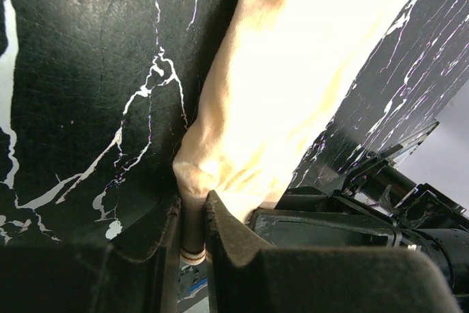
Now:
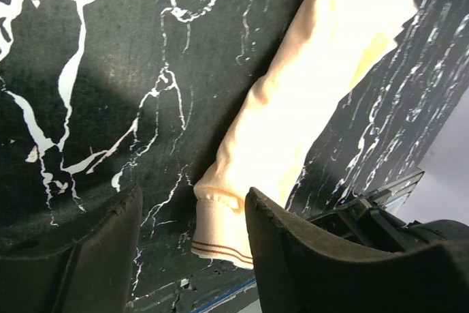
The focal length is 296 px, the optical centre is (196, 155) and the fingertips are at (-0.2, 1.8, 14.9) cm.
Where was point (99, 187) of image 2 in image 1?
[76, 214]
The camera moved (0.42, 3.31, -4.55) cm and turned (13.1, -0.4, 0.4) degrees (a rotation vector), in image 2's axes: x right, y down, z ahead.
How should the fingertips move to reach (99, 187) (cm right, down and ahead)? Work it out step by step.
In image 1: (76, 214)
Lens distortion: small
Corrected for the turn = (76, 214) rotated by (-13.1, 0.4, -0.4) degrees = (70, 290)
Disparity in y = 290 - 187 = 103 px
Pixels from centre = 290 - 155 = 135 px
Depth = (focal length * move down - pixels from centre * move ahead) / disparity = (296 * 3.31 - 135 * (-4.55)) / 103 = (979.76 - (-614.25)) / 103 = 1594.01 / 103 = 15.5 cm
Right of the camera = (x - centre x) * depth / focal length = (99 - 196) * 15.5 / 296 = -5.1 cm
Down from the camera = (y - centre y) * depth / focal length = (187 - 155) * 15.5 / 296 = 1.7 cm
Offset = (right, down, depth) - fingertips = (-5.1, 1.7, 15.5) - (-0.2, 1.8, 14.9) = (-4.9, -0.1, 0.6) cm
Would the fingertips close on that exact spot? maybe
